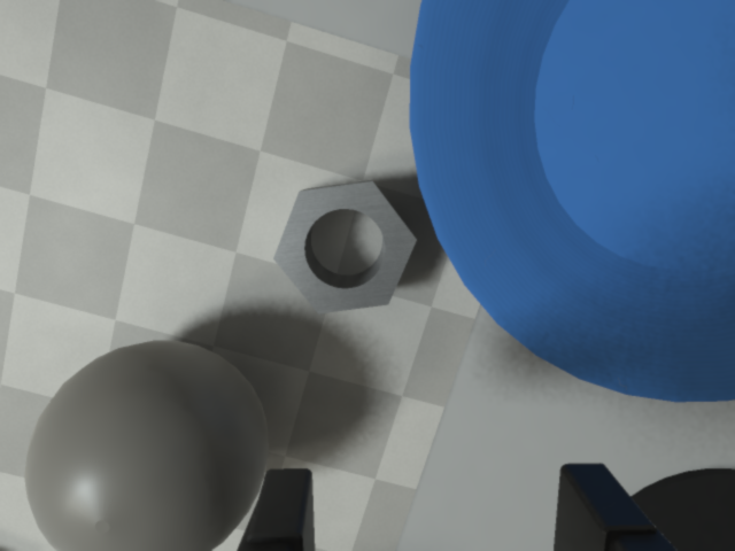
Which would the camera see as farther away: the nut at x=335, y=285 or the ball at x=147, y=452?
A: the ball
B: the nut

B

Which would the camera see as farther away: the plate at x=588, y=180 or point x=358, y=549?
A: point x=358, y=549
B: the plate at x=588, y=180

A

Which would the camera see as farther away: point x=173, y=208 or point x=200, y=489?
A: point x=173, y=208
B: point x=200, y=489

A

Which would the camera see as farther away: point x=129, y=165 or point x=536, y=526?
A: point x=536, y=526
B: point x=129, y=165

A

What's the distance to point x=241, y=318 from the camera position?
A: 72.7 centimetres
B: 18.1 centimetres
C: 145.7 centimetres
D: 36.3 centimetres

B

